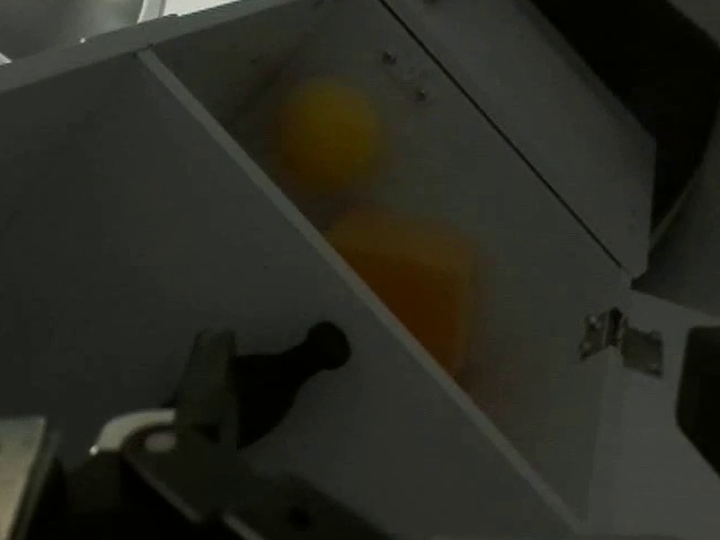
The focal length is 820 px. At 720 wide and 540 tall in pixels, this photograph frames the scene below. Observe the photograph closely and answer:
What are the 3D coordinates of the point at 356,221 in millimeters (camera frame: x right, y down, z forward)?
(-3, -31, 529)

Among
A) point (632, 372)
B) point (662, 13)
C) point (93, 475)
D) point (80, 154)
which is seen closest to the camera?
point (93, 475)

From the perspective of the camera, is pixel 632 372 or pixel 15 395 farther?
pixel 632 372

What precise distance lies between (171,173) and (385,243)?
0.745ft

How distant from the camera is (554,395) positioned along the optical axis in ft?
1.495

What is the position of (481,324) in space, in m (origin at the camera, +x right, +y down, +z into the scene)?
(0.078, 0.035, 0.531)

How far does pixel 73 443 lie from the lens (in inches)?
15.02

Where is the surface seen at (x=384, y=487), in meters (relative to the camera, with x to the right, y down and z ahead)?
(0.010, 0.087, 0.329)

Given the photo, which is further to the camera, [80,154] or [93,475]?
[80,154]

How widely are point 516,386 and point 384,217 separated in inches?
5.28

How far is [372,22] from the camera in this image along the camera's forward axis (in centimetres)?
49.3

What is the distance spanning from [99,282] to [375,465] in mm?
136

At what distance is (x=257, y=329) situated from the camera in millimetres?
319

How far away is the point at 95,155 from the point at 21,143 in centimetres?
4.4

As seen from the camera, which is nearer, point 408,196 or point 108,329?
point 108,329

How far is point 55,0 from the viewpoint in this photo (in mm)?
500

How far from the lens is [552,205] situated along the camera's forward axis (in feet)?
1.642

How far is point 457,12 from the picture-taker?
0.548 meters

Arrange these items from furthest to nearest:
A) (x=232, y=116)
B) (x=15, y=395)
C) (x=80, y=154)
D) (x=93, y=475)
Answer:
(x=232, y=116) → (x=15, y=395) → (x=80, y=154) → (x=93, y=475)

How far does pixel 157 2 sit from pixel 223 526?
1.344 ft

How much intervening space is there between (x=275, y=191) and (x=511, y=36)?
37.0 centimetres

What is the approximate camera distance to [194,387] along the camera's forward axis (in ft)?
0.428

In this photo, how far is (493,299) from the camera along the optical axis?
0.525 meters
